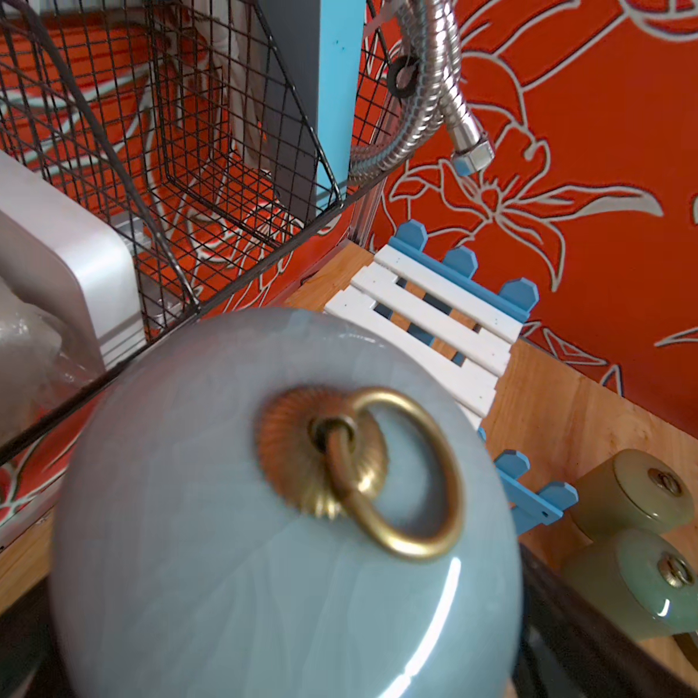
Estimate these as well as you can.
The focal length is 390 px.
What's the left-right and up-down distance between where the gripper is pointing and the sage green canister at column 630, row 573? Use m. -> 0.302m to the right, then 0.251m down.
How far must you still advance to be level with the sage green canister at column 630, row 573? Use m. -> 0.163m.
